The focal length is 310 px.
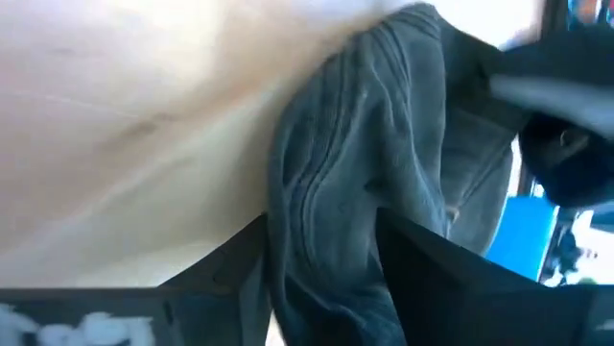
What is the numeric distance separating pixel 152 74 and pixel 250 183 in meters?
0.043

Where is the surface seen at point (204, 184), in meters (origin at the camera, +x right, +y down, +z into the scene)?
(-0.029, 0.003, 0.089)

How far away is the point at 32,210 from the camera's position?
0.062m

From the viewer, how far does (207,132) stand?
8.6 centimetres

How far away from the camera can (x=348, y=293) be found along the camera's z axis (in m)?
0.113

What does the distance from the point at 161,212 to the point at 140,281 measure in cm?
1.9

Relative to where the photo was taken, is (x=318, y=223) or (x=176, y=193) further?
(x=318, y=223)

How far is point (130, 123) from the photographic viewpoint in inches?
2.80

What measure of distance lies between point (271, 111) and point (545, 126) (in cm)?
14.6

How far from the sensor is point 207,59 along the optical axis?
8.1cm

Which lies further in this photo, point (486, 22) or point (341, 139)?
point (486, 22)

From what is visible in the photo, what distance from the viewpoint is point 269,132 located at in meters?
0.103

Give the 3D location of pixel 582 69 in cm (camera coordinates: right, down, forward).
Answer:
(9.8, -3.7, 11.0)

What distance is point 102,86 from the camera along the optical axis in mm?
66

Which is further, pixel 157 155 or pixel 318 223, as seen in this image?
pixel 318 223

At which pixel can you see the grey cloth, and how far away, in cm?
[365,192], 11.8 cm

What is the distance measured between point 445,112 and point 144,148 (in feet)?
0.437

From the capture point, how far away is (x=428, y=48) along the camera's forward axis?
13.3 cm
